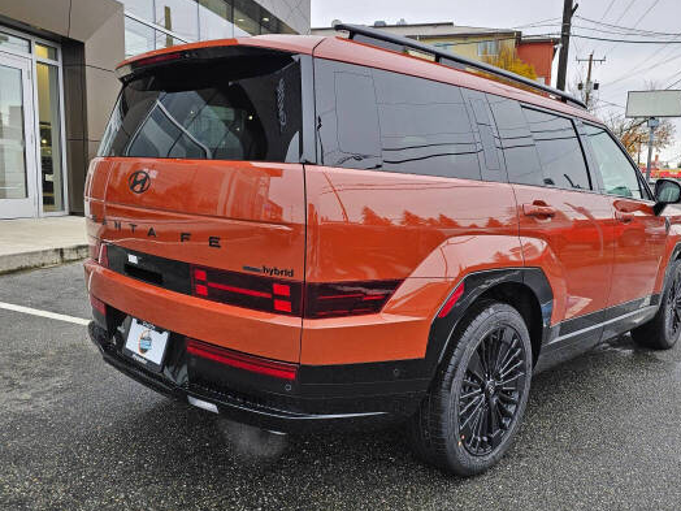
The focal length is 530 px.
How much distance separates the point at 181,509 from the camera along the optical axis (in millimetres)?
2068

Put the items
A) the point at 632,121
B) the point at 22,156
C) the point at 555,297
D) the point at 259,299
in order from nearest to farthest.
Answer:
the point at 259,299
the point at 555,297
the point at 22,156
the point at 632,121

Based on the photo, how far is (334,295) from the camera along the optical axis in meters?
1.80

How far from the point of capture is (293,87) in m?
1.87

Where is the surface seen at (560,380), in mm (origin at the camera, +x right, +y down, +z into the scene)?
(1513, 856, 3567)

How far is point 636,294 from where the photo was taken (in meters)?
3.51

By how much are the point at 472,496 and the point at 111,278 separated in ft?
5.98

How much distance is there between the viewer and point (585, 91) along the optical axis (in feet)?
123

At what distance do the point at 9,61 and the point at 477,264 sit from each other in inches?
373

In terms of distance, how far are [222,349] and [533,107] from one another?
82.0 inches

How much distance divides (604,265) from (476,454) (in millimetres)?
1456

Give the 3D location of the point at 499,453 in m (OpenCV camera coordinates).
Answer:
(0.74, 0.91, 2.42)

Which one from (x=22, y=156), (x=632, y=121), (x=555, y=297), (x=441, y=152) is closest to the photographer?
(x=441, y=152)

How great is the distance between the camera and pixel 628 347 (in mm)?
4336

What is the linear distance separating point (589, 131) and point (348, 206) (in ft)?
7.51

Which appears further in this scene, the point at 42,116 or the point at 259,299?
the point at 42,116

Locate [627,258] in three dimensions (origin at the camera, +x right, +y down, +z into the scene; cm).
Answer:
(183, 2, 329)

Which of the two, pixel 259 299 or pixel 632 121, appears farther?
pixel 632 121

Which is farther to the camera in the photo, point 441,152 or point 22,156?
point 22,156

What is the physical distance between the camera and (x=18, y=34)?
889 cm

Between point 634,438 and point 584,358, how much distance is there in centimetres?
139

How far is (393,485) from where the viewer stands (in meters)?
2.26

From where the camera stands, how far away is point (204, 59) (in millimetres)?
2098
